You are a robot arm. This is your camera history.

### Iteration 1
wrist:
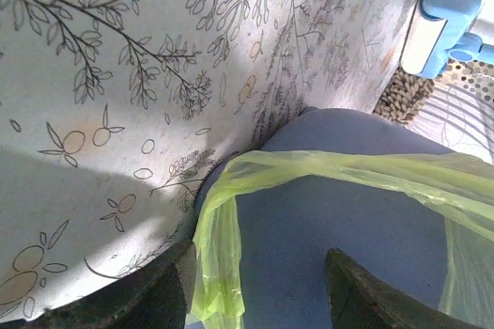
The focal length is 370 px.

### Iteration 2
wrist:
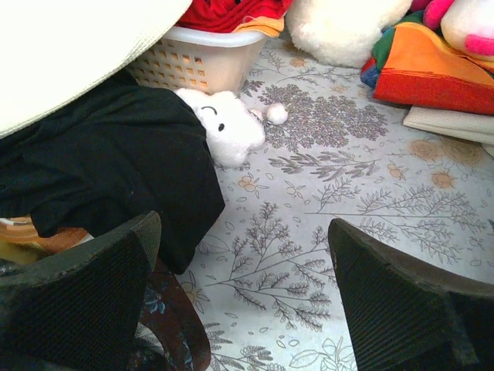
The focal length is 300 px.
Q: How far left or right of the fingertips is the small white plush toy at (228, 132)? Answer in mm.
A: left: 16
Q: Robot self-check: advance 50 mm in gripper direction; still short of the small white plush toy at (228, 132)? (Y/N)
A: Y
